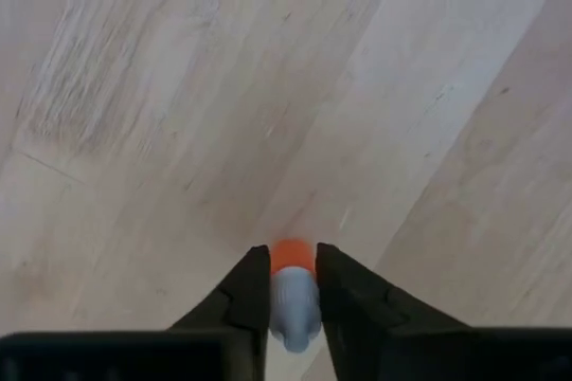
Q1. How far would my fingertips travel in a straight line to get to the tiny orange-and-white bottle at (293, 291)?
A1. 1.9 cm.

